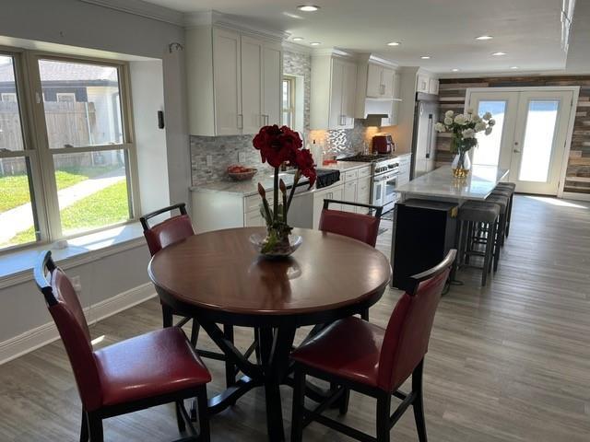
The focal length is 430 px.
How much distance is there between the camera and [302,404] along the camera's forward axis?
1.82m

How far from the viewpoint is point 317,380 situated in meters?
2.54

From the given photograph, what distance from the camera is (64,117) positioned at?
315 cm

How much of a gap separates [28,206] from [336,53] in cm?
401

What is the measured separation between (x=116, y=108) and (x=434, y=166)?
720 centimetres

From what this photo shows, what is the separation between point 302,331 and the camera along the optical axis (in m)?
3.05

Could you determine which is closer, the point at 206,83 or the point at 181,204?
the point at 181,204

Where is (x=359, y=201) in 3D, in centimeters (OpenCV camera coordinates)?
(93, -28, 612)

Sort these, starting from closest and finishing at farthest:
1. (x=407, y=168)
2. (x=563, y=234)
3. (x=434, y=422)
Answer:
1. (x=434, y=422)
2. (x=563, y=234)
3. (x=407, y=168)

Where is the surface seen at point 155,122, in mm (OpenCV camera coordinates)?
(-1168, -821, 3588)

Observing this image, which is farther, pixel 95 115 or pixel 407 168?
pixel 407 168

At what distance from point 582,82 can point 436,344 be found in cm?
723

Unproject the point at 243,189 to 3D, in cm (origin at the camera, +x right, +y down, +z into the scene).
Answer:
(-46, -29, 389)

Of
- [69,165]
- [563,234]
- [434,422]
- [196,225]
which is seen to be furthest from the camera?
[563,234]

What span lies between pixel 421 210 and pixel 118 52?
2.63 m

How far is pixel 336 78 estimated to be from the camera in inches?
221

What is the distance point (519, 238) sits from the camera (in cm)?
552

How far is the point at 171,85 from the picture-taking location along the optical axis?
3.59 meters

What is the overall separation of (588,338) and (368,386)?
2.32 metres

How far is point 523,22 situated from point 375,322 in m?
2.82

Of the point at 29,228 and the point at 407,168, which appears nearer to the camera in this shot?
the point at 29,228

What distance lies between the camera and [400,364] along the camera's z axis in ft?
5.30

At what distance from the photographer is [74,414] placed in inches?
85.8
